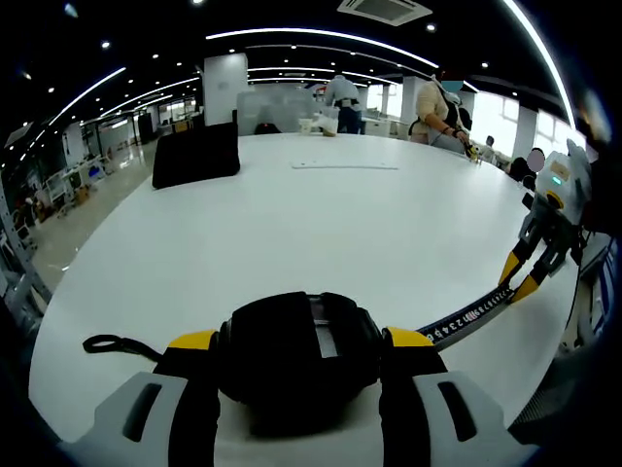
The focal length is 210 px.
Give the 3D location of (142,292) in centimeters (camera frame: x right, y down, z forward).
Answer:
(-18.2, 6.2, 16.7)

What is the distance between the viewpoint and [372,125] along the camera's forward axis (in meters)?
2.852

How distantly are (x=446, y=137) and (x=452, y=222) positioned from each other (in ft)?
3.982

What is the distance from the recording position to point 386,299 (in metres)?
0.182

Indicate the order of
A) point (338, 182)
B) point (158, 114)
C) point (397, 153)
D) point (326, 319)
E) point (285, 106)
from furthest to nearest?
1. point (158, 114)
2. point (285, 106)
3. point (397, 153)
4. point (338, 182)
5. point (326, 319)

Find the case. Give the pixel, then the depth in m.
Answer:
[296, 351], 0.068 m

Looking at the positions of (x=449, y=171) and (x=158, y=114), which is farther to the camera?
(x=158, y=114)

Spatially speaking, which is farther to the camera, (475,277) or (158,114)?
(158,114)

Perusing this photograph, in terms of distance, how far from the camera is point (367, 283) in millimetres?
199

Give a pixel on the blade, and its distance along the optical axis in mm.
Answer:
(466,319), 150 mm

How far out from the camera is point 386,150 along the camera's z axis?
72.8cm

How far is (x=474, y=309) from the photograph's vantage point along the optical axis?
15.8cm

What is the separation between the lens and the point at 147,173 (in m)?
2.585

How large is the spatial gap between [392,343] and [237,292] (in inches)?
5.88

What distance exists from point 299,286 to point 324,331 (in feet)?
0.399

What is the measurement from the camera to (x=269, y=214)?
301 millimetres

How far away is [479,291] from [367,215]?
0.200m

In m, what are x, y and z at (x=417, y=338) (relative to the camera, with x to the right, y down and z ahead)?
(0.053, 0.048, 0.079)

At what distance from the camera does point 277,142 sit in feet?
2.429
